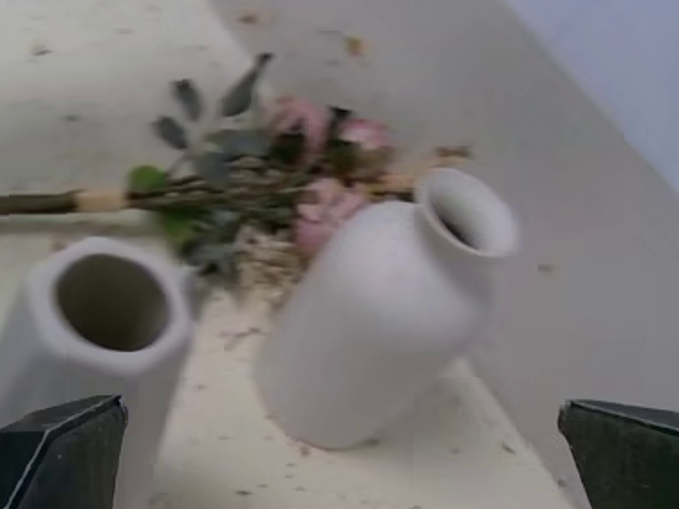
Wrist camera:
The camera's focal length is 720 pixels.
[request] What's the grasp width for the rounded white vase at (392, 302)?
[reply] Approx. 7.1 cm
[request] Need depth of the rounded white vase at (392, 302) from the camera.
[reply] Approx. 27.9 cm
